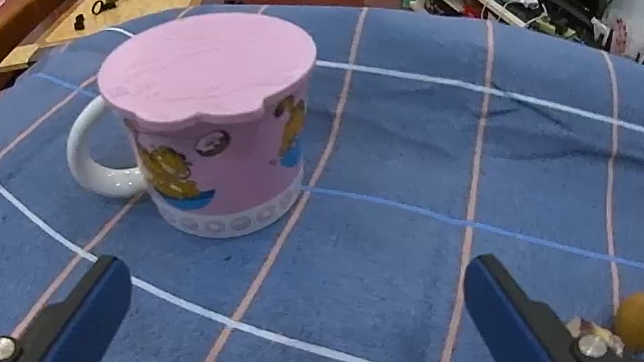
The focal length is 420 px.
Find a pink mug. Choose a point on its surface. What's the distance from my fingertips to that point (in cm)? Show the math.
Where the fingertips would meet: at (295, 251), depth ≈ 13.1 cm
Pink mug: at (207, 93), depth ≈ 16.0 cm
Ahead = object depth - fingertip depth = 16.0 - 13.1 = 2.9 cm
Right of the fingertips ≈ -3.4 cm
Down from the fingertips ≈ -5.4 cm
Distance = √(ahead² + right² + down²) = √(2.9² + (-3.4)² + (-5.4)²) = 7.0 cm
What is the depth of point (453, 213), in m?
0.207
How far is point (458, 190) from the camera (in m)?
0.218
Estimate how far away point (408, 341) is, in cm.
15.3
